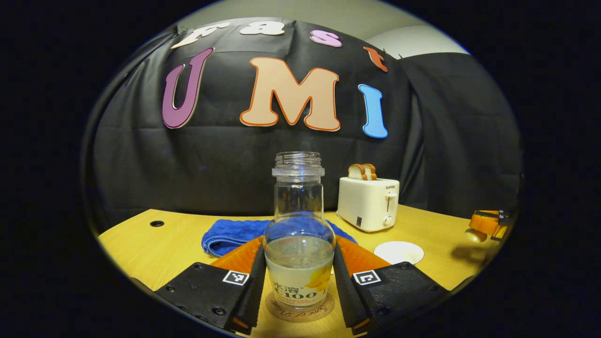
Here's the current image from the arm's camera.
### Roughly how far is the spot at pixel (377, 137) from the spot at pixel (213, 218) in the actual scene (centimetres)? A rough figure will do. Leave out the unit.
77

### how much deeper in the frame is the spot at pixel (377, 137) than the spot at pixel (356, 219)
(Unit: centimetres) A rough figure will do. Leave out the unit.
20

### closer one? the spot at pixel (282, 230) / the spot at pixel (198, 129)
spot at pixel (282, 230)

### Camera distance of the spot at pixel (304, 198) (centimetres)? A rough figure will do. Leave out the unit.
10

